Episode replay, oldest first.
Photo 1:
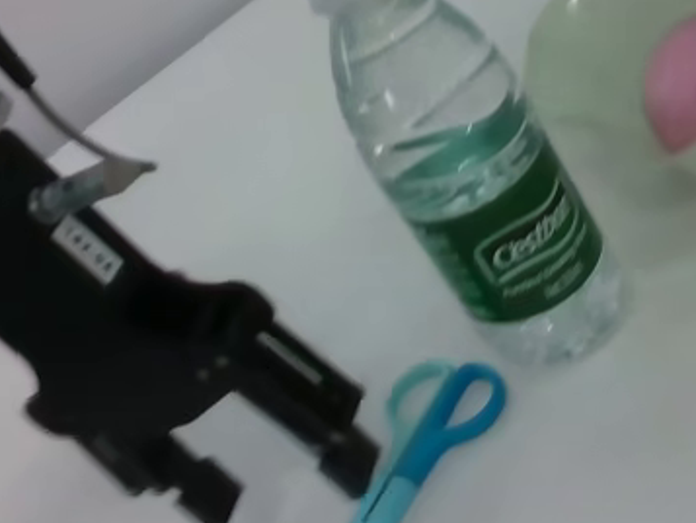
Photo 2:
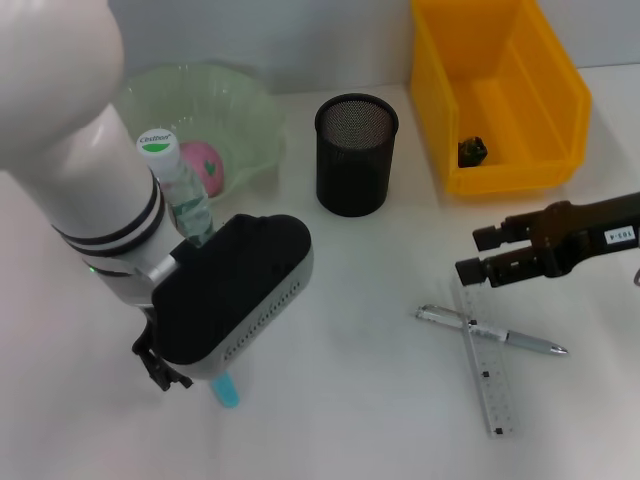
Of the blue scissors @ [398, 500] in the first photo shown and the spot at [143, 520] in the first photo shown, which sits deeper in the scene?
the spot at [143, 520] in the first photo shown

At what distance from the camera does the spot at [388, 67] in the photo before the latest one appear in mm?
355 millimetres

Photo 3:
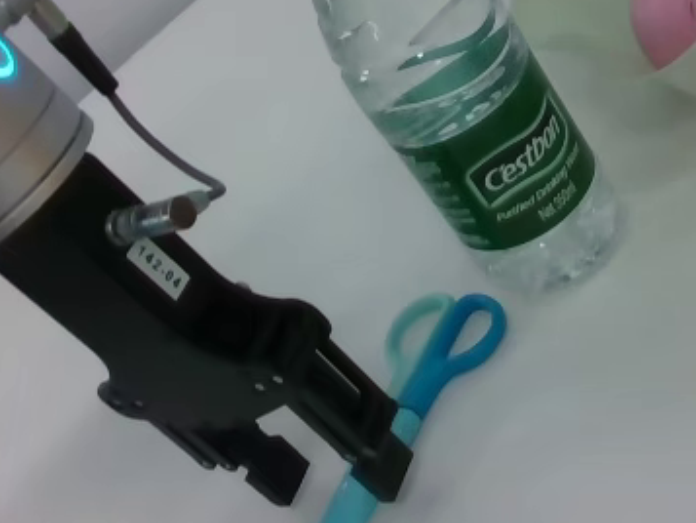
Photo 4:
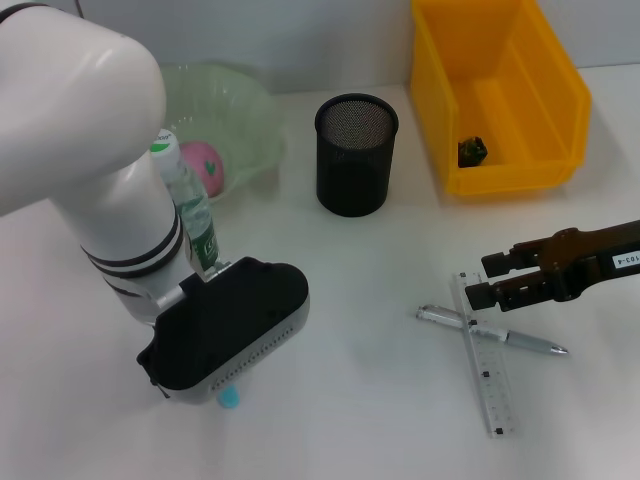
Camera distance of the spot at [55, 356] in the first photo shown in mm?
356 millimetres

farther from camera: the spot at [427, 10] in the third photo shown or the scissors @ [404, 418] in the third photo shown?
the scissors @ [404, 418] in the third photo shown

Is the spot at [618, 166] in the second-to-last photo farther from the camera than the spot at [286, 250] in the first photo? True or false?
false

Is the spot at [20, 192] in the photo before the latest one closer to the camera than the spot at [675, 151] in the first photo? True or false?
true

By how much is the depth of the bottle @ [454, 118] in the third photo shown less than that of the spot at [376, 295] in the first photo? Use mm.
154 millimetres

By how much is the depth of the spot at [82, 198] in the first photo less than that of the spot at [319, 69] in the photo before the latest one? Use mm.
326 millimetres

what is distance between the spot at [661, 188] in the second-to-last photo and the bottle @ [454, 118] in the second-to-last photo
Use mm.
109 millimetres

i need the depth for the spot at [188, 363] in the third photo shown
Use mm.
338 millimetres

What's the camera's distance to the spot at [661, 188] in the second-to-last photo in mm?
435 millimetres

